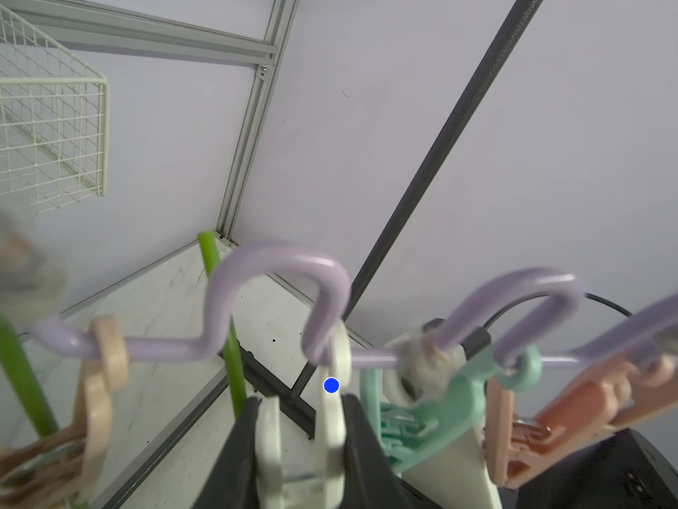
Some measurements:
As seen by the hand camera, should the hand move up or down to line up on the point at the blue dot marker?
Up

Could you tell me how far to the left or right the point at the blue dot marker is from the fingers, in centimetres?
0.7 cm to the right

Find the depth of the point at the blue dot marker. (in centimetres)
8.6 cm

